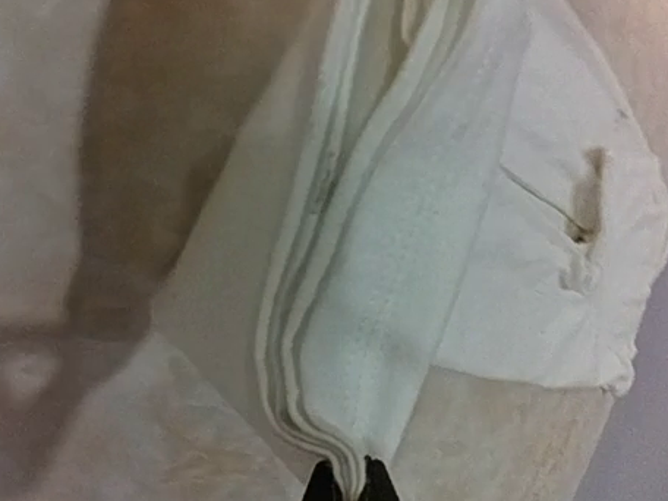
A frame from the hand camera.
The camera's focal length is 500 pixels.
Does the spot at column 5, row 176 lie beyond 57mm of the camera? yes
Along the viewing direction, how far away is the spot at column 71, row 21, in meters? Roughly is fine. About 0.13m from the camera.
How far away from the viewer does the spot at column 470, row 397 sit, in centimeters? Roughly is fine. It's 31cm away.
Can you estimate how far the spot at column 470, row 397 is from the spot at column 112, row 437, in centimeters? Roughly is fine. I get 23cm.
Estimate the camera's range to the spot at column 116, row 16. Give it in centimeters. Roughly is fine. 14cm.
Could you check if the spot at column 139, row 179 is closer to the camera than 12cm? no
